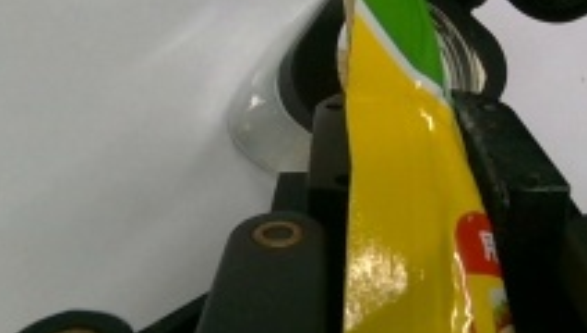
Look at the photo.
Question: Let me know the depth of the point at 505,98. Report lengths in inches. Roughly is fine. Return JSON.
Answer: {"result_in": 13}

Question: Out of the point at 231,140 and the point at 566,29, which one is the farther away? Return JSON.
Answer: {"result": "point at 566,29"}

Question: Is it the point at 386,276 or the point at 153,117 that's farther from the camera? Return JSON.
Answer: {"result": "point at 153,117"}

